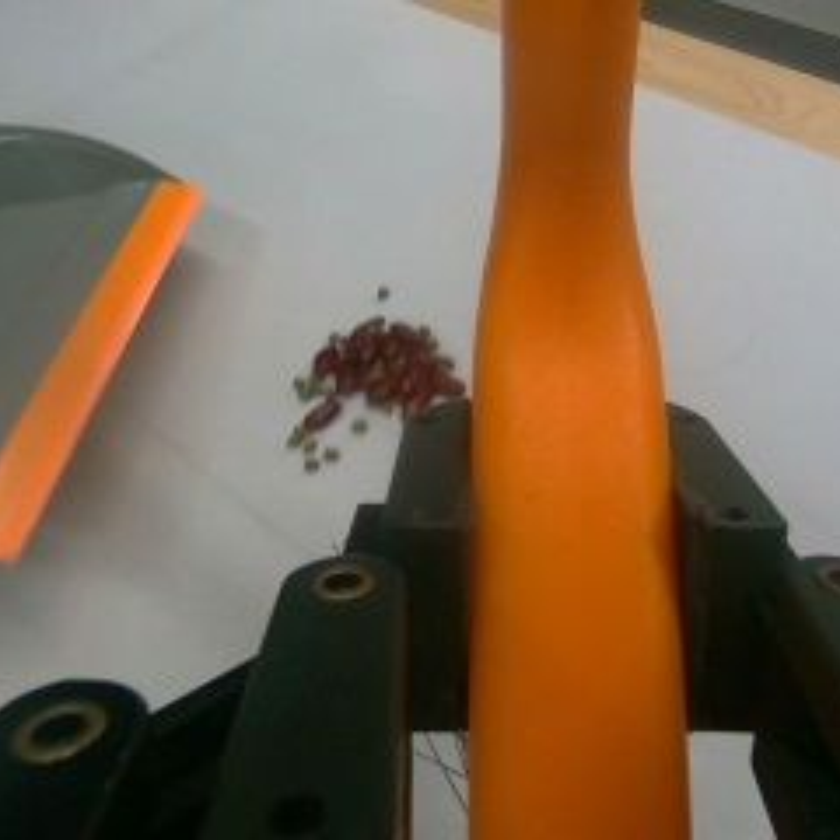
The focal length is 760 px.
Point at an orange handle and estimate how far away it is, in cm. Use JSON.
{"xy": [579, 775], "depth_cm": 7.0}
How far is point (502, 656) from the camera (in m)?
0.077
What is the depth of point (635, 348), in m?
0.096
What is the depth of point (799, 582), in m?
0.072
